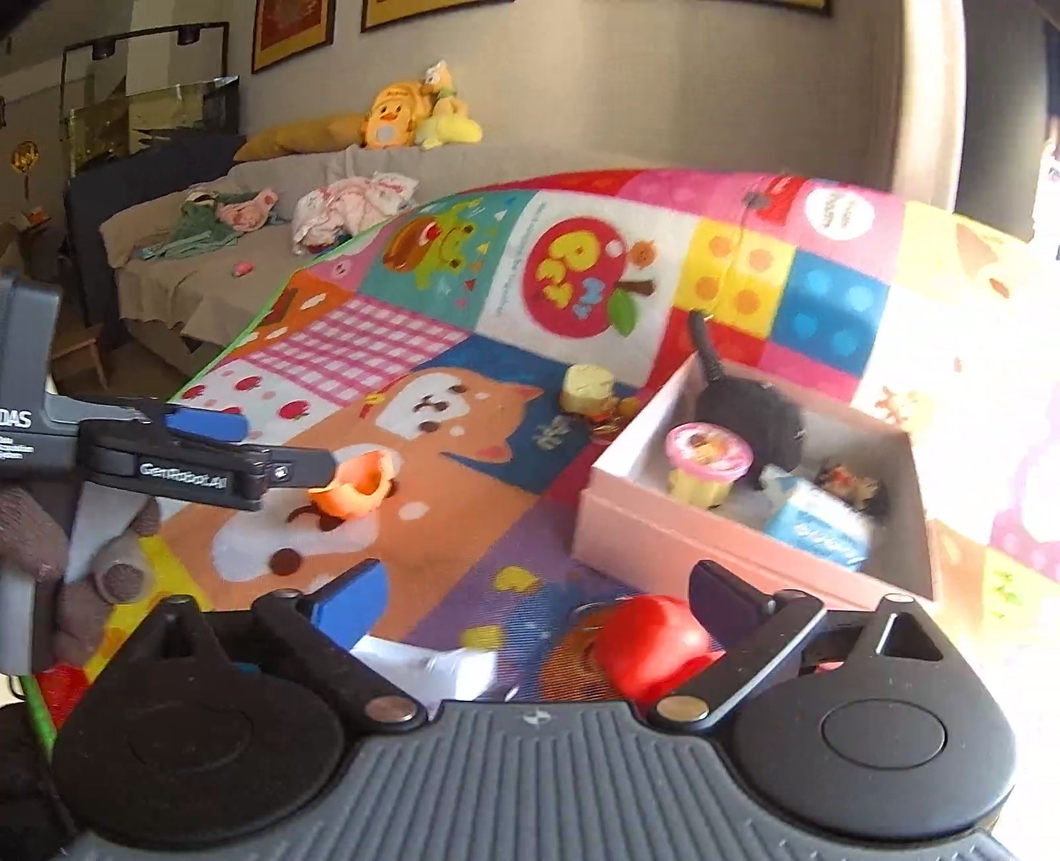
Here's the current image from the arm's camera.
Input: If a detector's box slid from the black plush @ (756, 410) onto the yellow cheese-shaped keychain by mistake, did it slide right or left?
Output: left
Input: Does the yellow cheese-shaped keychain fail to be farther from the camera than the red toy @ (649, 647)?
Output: no
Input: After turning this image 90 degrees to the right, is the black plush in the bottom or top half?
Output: bottom
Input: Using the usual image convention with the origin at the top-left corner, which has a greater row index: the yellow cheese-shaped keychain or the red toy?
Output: the red toy
